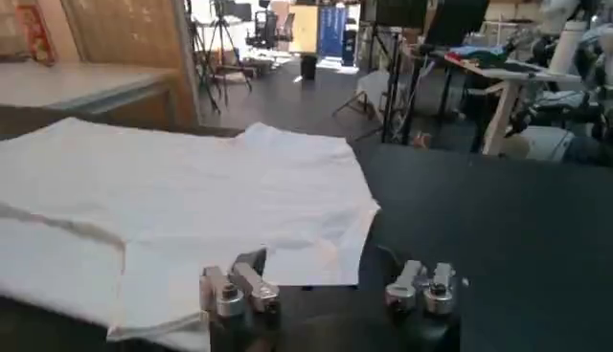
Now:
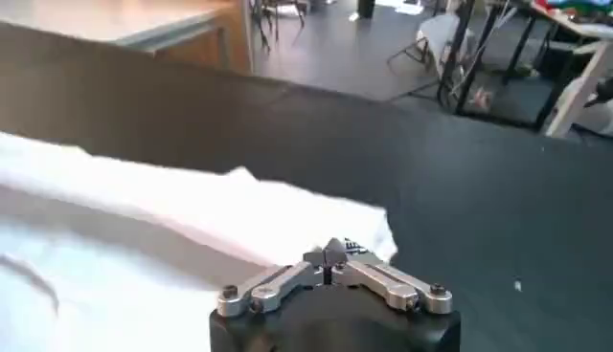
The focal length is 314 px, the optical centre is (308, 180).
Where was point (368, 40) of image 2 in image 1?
[313, 98]
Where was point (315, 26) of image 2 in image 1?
[263, 89]
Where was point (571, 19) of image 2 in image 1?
[477, 66]
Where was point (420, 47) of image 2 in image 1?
[361, 100]
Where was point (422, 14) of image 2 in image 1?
[358, 73]
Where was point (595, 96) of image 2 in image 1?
[510, 128]
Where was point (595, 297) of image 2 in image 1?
[536, 282]
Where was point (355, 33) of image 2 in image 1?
[301, 93]
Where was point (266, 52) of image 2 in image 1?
[217, 114]
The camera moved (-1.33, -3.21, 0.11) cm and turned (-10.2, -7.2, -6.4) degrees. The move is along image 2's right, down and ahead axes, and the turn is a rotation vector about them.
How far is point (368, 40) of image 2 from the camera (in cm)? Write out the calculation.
In image 1: (313, 98)
Lens distortion: small
With the camera's turn undone = (313, 98) rotated by (10.2, 7.2, 6.4) degrees = (368, 37)
Disparity in y = 37 − 40 = -3 px, too small to triangulate
Estimated depth ≈ 385.8 cm
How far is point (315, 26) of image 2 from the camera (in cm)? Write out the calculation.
In image 1: (263, 89)
Lens distortion: small
With the camera's turn undone = (263, 89) rotated by (10.2, 7.2, 6.4) degrees = (315, 23)
Disparity in y = 23 − 26 = -3 px, too small to triangulate
Estimated depth ≈ 427.5 cm
